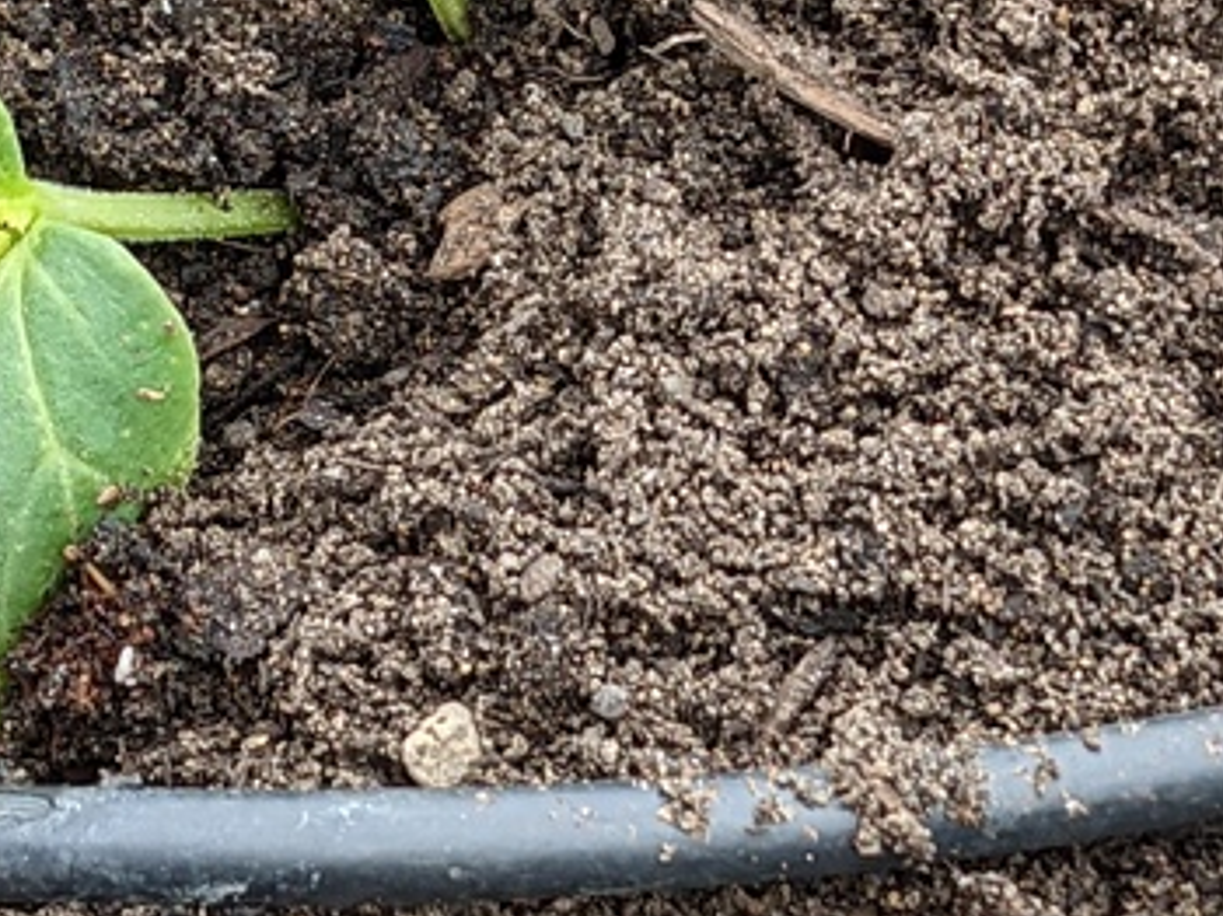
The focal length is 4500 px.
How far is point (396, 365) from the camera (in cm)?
34.7
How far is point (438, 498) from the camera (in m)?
0.331
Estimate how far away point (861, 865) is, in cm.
31.4
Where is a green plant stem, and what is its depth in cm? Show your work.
Pixel: (162, 215)
Edges: (36, 204), (291, 222)
Span in pixels = sqrt((291 - 36)**2 + (222 - 204)**2) = 256 px
True span ~ 2.0 cm
Distance = focal length * true span / span in pixels = 4500 * 2.0 / 256 = 35.2 cm
